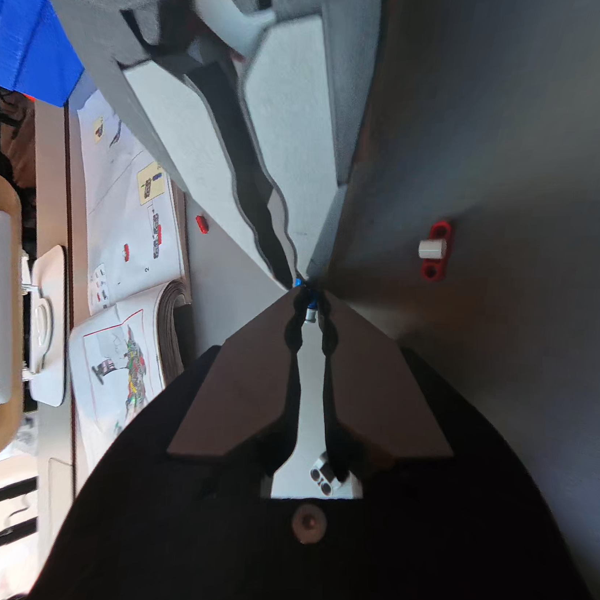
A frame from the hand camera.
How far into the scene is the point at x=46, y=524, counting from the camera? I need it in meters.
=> The point at x=46, y=524 sits 0.425 meters from the camera.
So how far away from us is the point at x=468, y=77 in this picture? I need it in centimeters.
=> The point at x=468, y=77 sits 12.0 centimeters from the camera.
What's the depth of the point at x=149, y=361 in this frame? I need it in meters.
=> From where the picture was taken, the point at x=149, y=361 is about 0.221 meters away.
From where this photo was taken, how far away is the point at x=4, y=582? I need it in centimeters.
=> The point at x=4, y=582 sits 331.6 centimeters from the camera.
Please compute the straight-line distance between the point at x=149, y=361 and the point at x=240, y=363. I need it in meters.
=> The vector from the point at x=149, y=361 to the point at x=240, y=363 has a length of 0.164 meters.
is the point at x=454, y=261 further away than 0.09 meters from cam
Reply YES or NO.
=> YES
